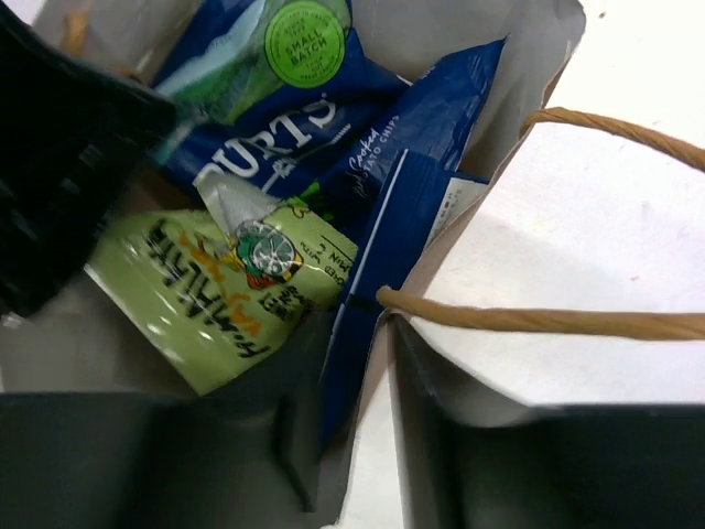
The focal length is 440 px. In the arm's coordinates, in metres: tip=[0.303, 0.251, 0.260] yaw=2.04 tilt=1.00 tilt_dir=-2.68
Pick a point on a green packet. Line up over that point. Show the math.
Green packet: at (221, 287)
Spot straight below the gripper: (357, 323)
Error right in the picture ~ -0.050 m
Error up in the picture ~ 0.013 m
Picture right, in the arm's axes = (cos(yaw), sin(yaw)) = (cos(2.04), sin(2.04)) = (-0.452, 0.892)
Picture up, in the arm's axes = (-sin(yaw), cos(yaw)) = (-0.892, -0.452)
Move = error right * picture right + error up * picture up = -0.050 * (-0.452, 0.892) + 0.013 * (-0.892, -0.452) = (0.011, -0.050) m
New position = tip + move = (0.303, 0.251) + (0.011, -0.050) = (0.314, 0.201) m
Length of the move = sqrt(0.011**2 + (-0.050)**2) = 0.051 m
Already lined up (within 0.02 m)? 0.051 >= 0.02, so no
